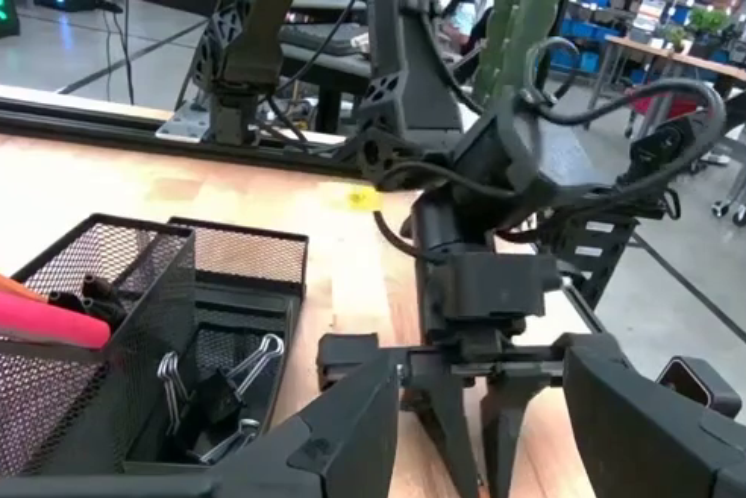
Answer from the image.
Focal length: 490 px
Q: Is the organizer located at 62,400 on the left or right of the gripper as seen in the photo?
A: left
Q: How far ahead of the fingertips is the organizer located at 62,400, measured along the gripper's pointing direction in cm? Number only.
A: 5.9
Q: In the camera on the hand, the organizer located at 62,400 is how much up or down from the gripper center line in cm? Number only. Use signs: + is down.
A: +5.0
